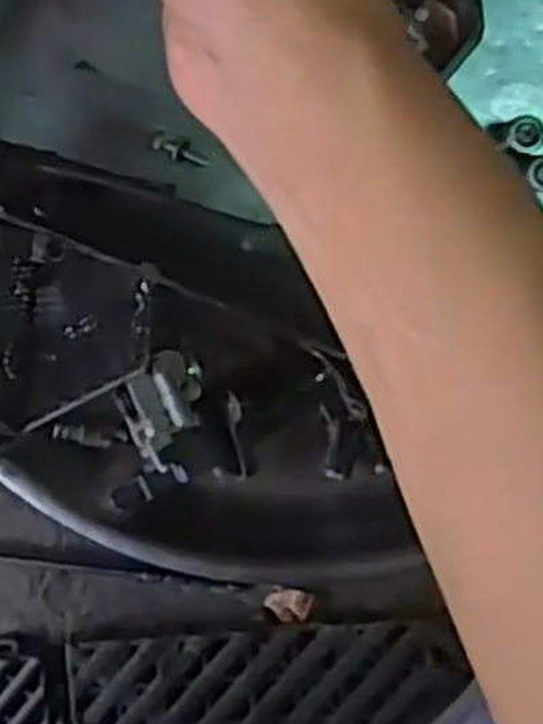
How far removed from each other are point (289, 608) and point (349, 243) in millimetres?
427

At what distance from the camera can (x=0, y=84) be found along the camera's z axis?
0.55m

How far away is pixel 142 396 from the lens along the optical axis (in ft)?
1.75

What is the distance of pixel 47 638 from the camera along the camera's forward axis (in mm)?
615

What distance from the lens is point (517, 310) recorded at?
0.679 ft

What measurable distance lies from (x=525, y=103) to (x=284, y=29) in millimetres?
410

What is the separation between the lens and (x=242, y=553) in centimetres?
60.1

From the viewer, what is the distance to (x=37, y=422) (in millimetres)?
556

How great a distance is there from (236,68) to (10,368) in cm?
38.9

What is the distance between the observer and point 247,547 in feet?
1.97

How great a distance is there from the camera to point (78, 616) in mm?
616

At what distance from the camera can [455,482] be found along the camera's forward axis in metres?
0.22

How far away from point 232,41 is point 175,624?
0.47 m

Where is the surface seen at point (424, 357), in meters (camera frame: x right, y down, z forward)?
(0.032, -0.002, 0.218)

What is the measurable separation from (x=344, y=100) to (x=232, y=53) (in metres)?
0.03

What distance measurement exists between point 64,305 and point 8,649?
0.682 feet

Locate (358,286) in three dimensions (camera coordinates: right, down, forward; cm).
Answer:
(1.9, -1.7, 22.5)

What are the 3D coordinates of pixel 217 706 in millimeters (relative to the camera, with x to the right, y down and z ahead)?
(-33, 196, 607)
